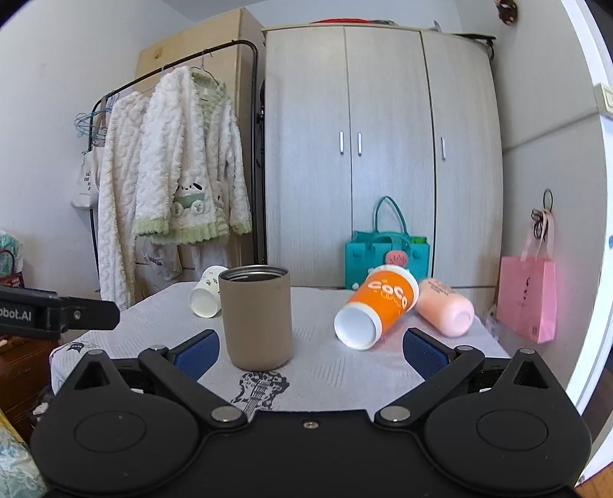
Q: Tell me how far into the scene the surface at (x=476, y=254) sits, measured from the camera.
a. 218.1 cm b. 112.0 cm
A: b. 112.0 cm
Q: Find the depth of the surface at (x=259, y=197).
a. 118.6 cm b. 78.7 cm
A: a. 118.6 cm
Q: Tell me the distance between the camera and the surface at (x=230, y=176).
a. 107.8 cm b. 180.3 cm
A: a. 107.8 cm
Q: please estimate depth for the surface at (x=383, y=195)
a. 60.0 cm b. 110.8 cm
A: b. 110.8 cm
Q: How far is the surface at (x=520, y=92) from where the picture was taken?
a. 132.6 cm b. 231.2 cm c. 43.6 cm d. 76.1 cm
A: d. 76.1 cm
Q: From this vantage point, how far off is the surface at (x=442, y=185)?
a. 197.5 cm b. 107.2 cm
A: b. 107.2 cm
